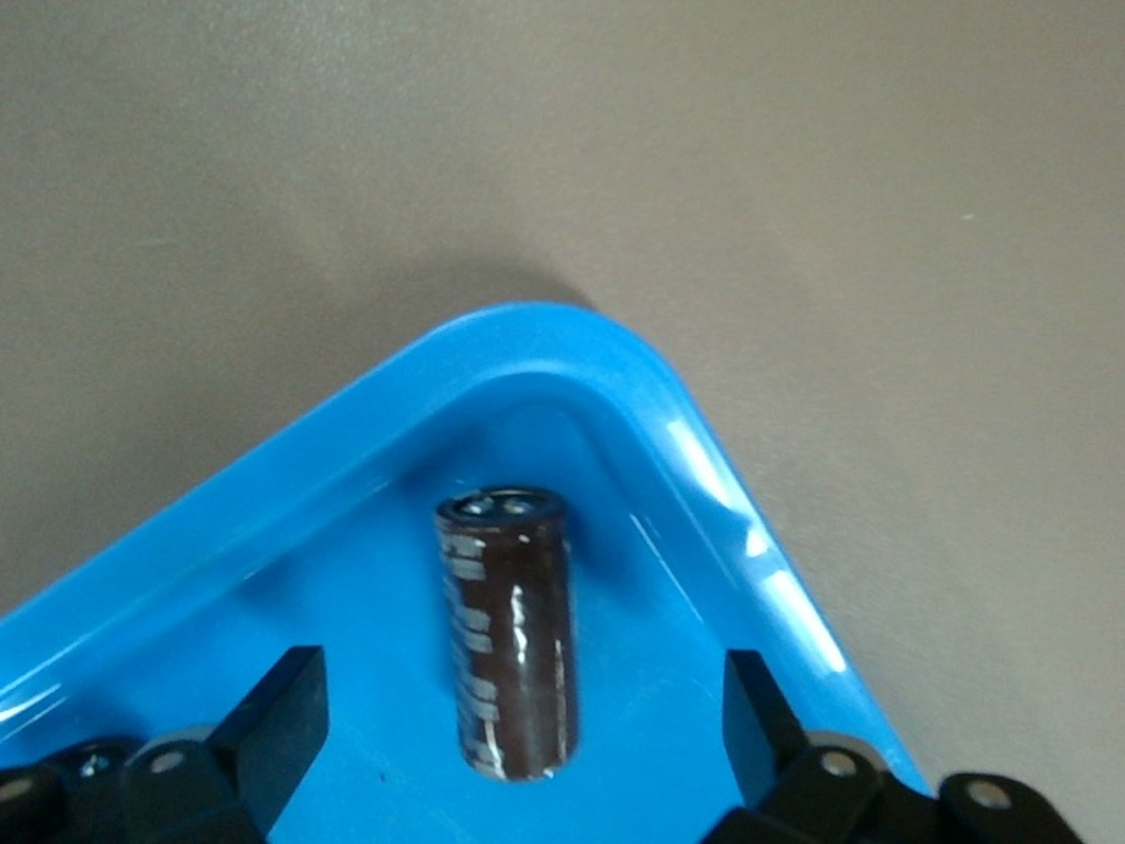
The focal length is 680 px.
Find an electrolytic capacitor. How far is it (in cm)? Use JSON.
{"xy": [510, 633], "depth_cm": 14.5}
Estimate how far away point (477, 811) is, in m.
0.184
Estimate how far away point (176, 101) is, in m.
0.144
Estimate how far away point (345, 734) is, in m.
0.175
